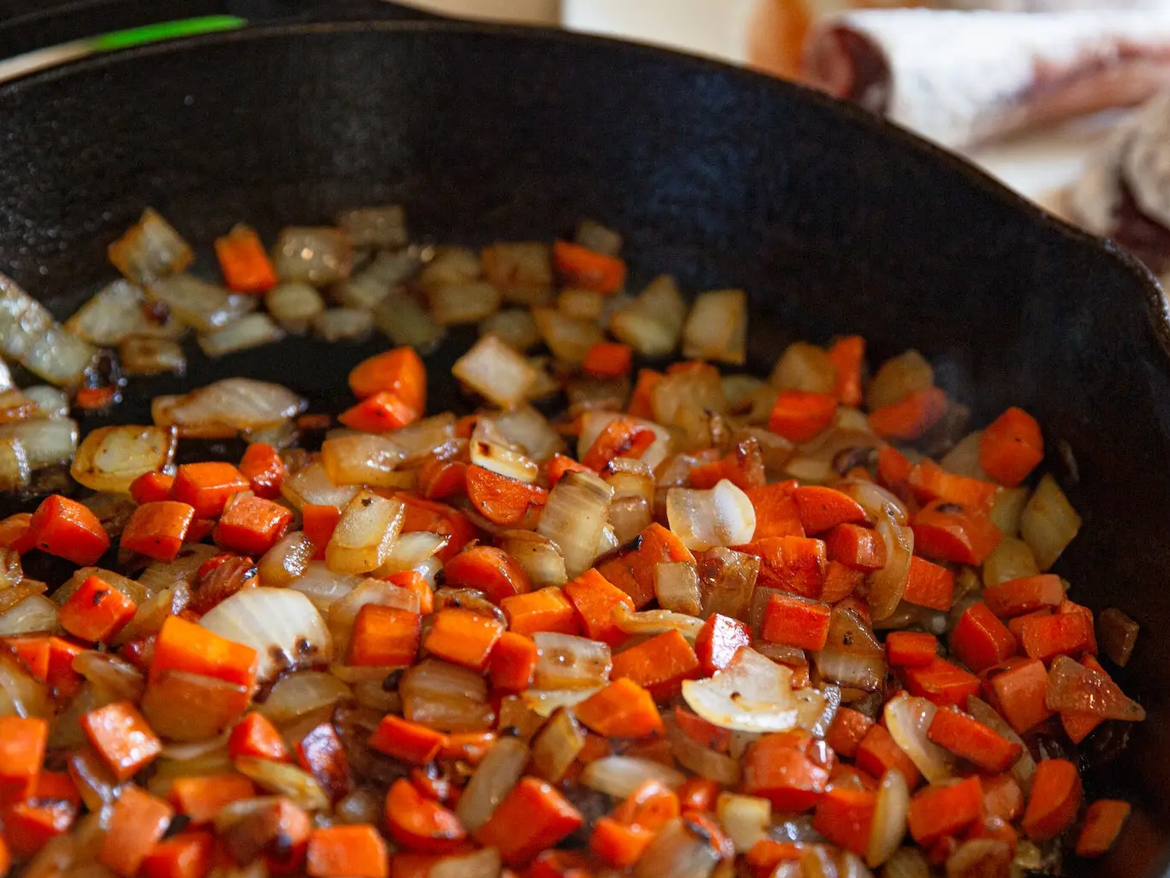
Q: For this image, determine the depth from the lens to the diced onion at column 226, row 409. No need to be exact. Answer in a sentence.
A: The depth is 405 mm.
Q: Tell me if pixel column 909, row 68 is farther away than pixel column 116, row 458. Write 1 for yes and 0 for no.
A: 1
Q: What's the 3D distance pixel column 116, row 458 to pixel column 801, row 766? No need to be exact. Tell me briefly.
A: roughly 153 mm
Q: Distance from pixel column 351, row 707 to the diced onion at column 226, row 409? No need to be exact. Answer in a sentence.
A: My estimate is 85 mm.
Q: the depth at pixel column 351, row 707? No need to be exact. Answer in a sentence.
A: The depth is 352 mm.
